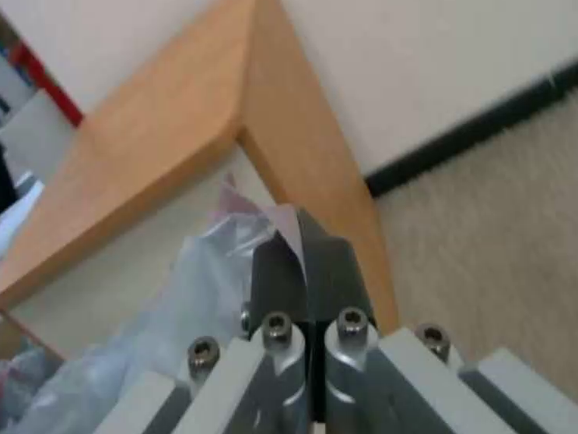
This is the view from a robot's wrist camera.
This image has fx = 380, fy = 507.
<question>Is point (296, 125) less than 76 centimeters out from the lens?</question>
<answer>Yes.</answer>
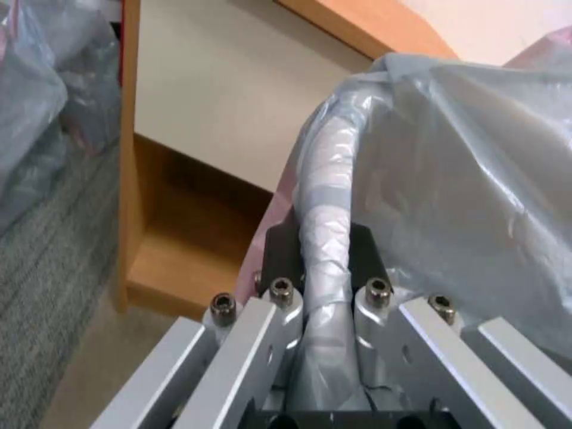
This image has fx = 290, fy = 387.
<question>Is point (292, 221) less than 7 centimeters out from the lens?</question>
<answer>No.</answer>
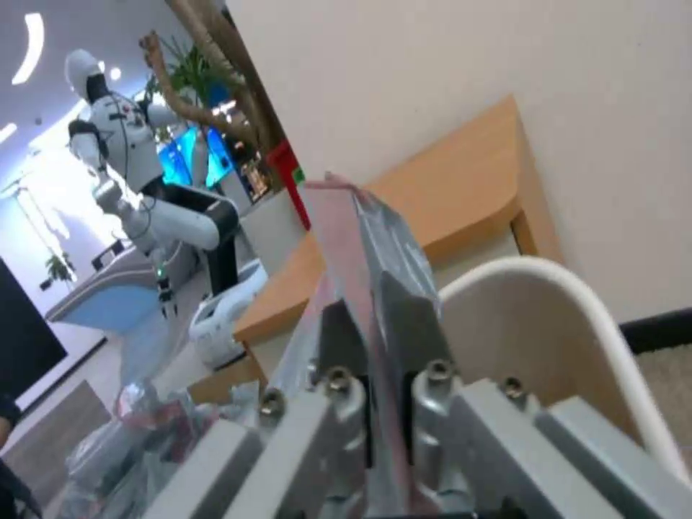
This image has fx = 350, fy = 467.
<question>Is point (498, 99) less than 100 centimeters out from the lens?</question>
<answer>Yes.</answer>
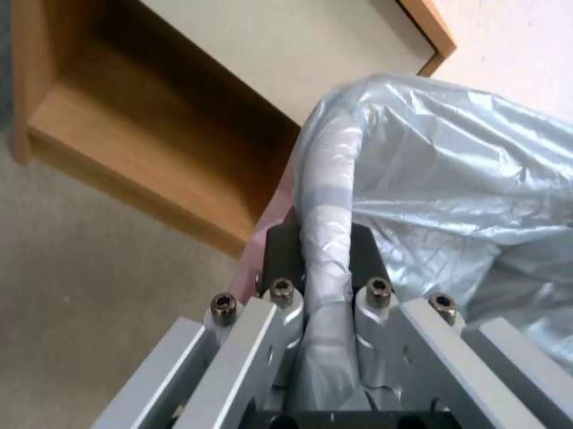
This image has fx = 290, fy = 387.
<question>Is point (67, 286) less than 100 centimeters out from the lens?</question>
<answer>Yes.</answer>
